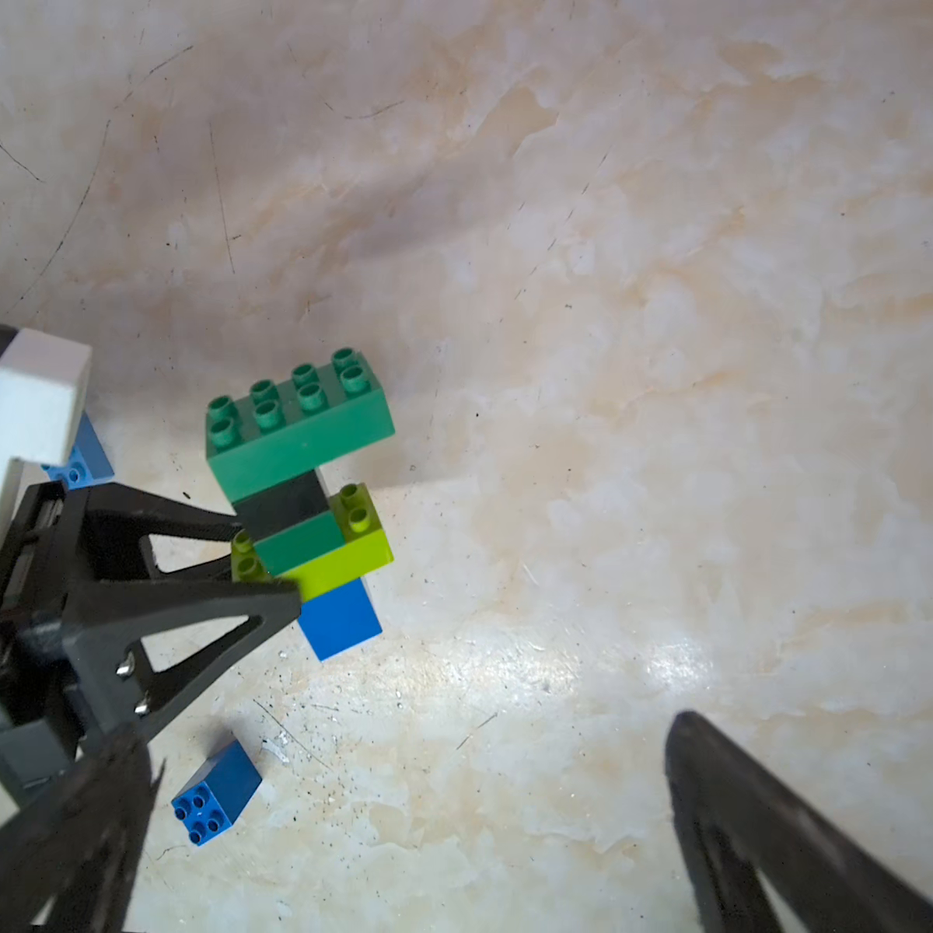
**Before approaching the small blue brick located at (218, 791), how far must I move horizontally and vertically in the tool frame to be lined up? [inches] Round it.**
5 in to the left, 9 in down

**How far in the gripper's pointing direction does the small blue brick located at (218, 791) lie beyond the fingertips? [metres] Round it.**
0.14 m

